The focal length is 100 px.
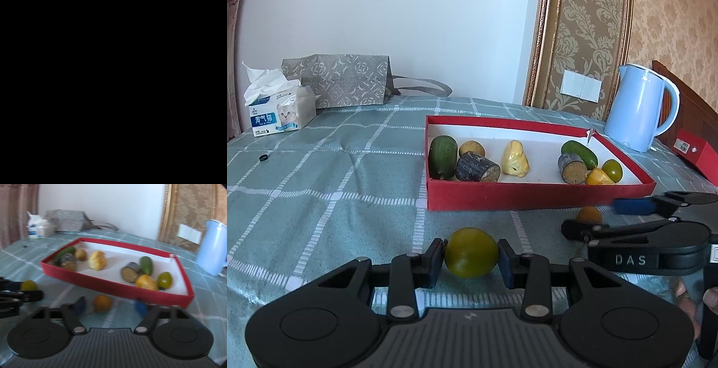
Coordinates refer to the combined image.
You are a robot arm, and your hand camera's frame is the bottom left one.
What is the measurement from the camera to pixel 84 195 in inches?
26.58

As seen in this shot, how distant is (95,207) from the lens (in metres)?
0.71

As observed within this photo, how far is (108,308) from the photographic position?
0.15m

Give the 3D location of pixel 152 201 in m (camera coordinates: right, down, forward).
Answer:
(0.296, -0.500, 0.564)

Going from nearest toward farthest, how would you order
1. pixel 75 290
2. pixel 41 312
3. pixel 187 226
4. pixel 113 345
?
pixel 113 345 < pixel 41 312 < pixel 75 290 < pixel 187 226

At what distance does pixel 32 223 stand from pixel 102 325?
607 mm

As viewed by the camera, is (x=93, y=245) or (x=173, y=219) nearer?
(x=93, y=245)

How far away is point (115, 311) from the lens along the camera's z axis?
6.20 inches

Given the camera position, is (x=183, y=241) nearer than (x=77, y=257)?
No

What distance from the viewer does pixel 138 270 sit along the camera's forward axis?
0.20m

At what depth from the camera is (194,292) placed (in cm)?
14.7

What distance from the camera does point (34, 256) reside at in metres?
0.28

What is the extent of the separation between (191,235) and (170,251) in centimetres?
29.7

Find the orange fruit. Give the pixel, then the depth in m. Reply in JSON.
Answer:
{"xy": [101, 303], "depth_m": 0.146}

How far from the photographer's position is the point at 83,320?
0.456 feet

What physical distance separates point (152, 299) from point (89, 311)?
0.338ft

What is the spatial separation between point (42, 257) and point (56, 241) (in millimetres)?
145

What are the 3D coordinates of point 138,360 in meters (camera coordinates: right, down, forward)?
(0.012, 0.038, 0.033)
